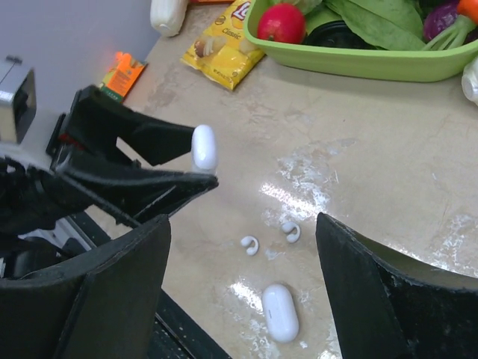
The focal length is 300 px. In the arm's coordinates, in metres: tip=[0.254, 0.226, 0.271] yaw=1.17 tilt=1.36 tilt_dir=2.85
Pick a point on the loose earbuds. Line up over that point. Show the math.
Loose earbuds: at (250, 244)
Going straight down, the gripper lands at: (339, 281)
Gap right in the image ~ -0.115 m
Gap up in the image ~ 0.059 m
Image right, in the arm's axes = (cos(yaw), sin(yaw)) = (cos(1.17), sin(1.17)) = (0.390, 0.921)
Image up, in the arm's axes = (-sin(yaw), cos(yaw)) = (-0.921, 0.390)
Move = gap right * image right + gap up * image up = -0.115 * (0.390, 0.921) + 0.059 * (-0.921, 0.390) = (-0.099, -0.083) m
Target = tip + move = (0.254, 0.226) + (-0.099, -0.083) = (0.155, 0.143) m
Distance to move = sqrt((-0.099)**2 + (-0.083)**2) = 0.129 m
Lined up to begin with (within 0.02 m)? 0.129 >= 0.02, so no
